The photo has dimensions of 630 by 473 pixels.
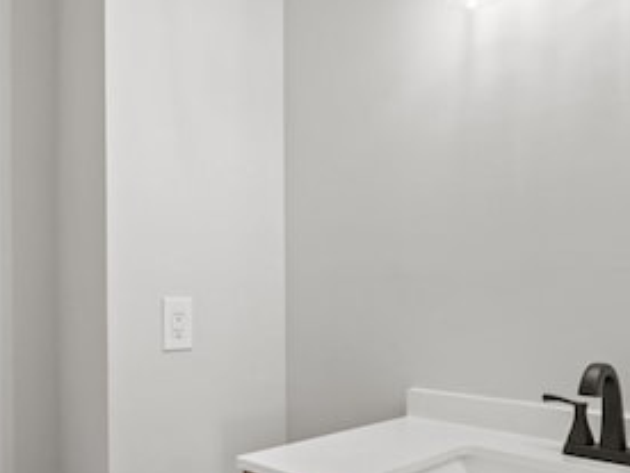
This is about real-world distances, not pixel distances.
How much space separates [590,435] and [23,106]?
1414 mm

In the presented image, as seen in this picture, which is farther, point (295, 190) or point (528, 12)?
point (295, 190)

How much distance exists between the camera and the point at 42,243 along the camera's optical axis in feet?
4.81

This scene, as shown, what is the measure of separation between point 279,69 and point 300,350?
0.79 m

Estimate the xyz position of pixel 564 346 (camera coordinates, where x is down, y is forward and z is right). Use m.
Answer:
(0.22, 1.15, 0.48)

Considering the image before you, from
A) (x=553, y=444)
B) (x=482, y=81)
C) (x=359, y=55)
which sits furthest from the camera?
(x=359, y=55)

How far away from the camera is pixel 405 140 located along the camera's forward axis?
57.4 inches

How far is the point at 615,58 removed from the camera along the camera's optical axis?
1.14 m

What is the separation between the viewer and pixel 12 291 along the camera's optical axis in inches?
55.4

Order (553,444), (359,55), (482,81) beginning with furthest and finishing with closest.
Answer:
1. (359,55)
2. (482,81)
3. (553,444)

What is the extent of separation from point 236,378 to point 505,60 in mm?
974

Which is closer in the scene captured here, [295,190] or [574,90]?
[574,90]

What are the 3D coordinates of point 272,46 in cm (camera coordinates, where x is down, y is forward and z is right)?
(-51, 174, -12)

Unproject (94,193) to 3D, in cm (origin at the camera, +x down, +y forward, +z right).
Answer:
(-9, 135, -49)

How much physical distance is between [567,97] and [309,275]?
76 centimetres

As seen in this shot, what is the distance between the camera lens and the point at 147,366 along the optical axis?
1344mm

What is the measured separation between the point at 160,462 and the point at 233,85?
37.7 inches

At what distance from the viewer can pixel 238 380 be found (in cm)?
154

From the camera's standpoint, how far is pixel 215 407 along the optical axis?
148 centimetres

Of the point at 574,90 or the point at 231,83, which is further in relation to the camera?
the point at 231,83

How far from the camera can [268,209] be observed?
65.8 inches

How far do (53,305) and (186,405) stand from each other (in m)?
0.41

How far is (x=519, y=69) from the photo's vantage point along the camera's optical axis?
1273 mm
